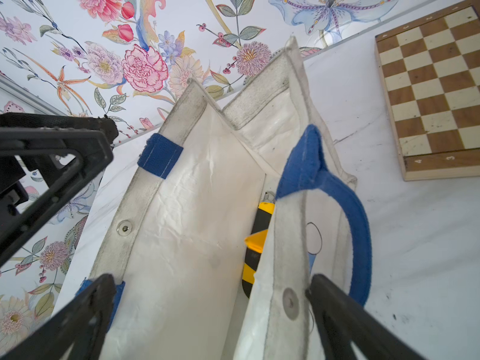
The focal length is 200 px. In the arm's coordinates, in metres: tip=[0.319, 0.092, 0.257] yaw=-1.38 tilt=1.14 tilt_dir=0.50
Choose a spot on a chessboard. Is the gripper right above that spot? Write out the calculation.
Chessboard: pixel (440, 55)
Where the gripper would land: (258, 295)
Offset right in the image: about 0.235 m
Offset up in the image: about 0.267 m
Image right, in the arm's axes = (cos(yaw), sin(yaw)) = (cos(-1.38), sin(-1.38)) = (0.190, -0.982)
Image up, in the arm's axes = (-sin(yaw), cos(yaw)) = (0.982, 0.190)
Move = offset right * image right + offset up * image up = 0.235 * (0.190, -0.982) + 0.267 * (0.982, 0.190) = (0.307, -0.180) m
Goal = tip + move = (0.319, 0.092) + (0.307, -0.180) = (0.626, -0.088) m
Distance to move = sqrt(0.307^2 + (-0.180)^2) = 0.356 m
Lined up (within 0.02 m)? 0.356 >= 0.02, so no
